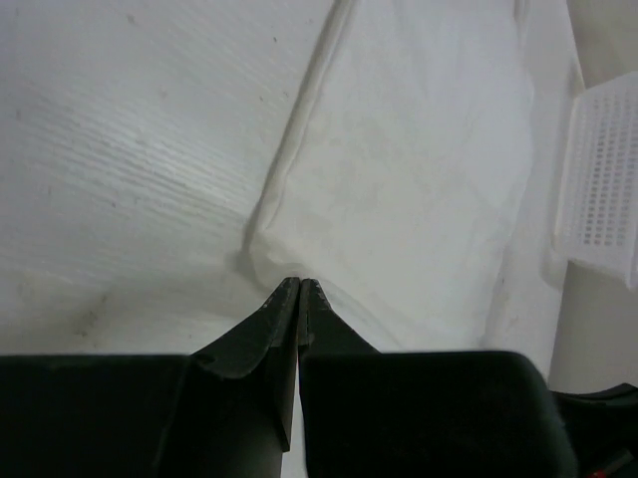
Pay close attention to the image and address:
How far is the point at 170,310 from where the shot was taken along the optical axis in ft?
0.51

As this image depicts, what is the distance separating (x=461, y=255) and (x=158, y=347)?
0.959 feet

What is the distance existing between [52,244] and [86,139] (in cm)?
3.6

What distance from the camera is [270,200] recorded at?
18.8 centimetres

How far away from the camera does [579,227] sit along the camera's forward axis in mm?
606

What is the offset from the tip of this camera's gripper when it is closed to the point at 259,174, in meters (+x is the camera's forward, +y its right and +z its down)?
(0.032, -0.020, -0.049)

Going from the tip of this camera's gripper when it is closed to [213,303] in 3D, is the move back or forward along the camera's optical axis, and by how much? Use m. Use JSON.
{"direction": "forward", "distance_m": 0.021}

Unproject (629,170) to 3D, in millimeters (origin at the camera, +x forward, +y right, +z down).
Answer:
(565, 467, -109)

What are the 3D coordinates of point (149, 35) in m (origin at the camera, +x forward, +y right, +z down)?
(0.139, -0.059, -0.076)

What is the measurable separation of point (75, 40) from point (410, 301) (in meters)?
0.26

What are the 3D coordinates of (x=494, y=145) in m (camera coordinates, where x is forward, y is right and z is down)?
(0.399, 0.189, -0.102)

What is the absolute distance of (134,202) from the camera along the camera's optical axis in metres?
0.14

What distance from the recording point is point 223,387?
4.3 cm

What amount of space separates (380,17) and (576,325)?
771 millimetres

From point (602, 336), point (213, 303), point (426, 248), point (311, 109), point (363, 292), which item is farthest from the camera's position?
point (602, 336)

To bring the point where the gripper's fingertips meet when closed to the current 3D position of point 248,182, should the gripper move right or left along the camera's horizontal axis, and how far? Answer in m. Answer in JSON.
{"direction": "left", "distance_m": 0.024}

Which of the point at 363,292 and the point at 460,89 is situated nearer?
the point at 363,292

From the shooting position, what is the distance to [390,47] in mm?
248

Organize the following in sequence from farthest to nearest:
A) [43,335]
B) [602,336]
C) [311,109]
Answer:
1. [602,336]
2. [311,109]
3. [43,335]

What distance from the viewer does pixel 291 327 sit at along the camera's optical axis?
0.10m

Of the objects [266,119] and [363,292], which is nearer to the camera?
[266,119]

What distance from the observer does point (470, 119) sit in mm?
348

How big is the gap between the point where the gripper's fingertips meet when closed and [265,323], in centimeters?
5.3

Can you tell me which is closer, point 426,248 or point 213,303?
point 213,303

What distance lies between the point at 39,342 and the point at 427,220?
0.856ft

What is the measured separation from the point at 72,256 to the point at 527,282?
1.885 feet

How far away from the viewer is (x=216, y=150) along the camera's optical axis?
16.4 cm
